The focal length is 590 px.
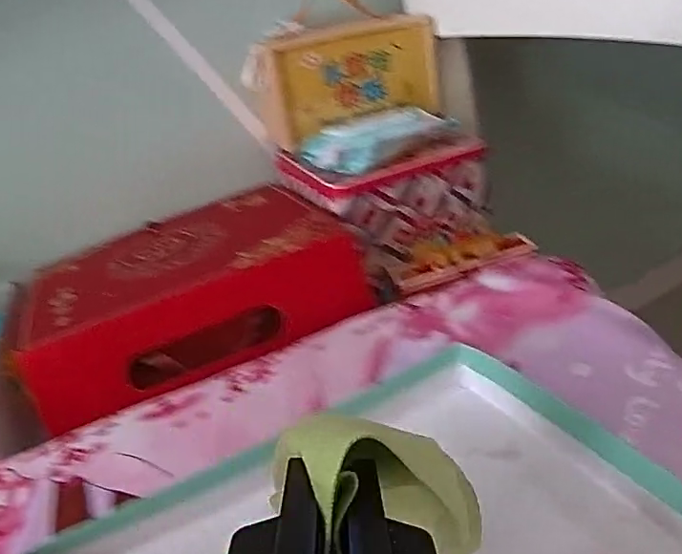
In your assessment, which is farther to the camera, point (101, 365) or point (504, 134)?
point (504, 134)

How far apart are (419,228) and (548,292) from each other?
242 millimetres

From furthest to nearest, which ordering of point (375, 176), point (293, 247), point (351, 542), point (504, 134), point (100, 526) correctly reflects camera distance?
point (504, 134) → point (375, 176) → point (293, 247) → point (100, 526) → point (351, 542)

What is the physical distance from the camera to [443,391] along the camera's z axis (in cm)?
35.6

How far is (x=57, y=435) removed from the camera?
0.473 metres

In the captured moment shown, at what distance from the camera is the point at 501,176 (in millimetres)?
925

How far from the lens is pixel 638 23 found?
39.9 centimetres

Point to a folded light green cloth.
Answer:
(390, 468)

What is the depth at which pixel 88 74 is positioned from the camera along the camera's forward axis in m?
0.646

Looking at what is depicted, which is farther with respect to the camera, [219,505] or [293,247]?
[293,247]

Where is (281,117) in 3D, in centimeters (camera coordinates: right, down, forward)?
(-6.8, -18.5, 66.1)

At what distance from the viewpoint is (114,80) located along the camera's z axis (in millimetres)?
660

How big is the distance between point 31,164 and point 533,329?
0.606m

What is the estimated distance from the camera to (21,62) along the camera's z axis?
0.606 meters

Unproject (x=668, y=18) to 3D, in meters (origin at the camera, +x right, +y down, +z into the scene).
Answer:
(0.250, -0.202, 0.368)

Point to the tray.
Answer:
(628, 438)

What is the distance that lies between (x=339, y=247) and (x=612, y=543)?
1.244 feet

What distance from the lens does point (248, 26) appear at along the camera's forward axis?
69.9 cm

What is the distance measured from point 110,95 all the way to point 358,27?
0.312 metres
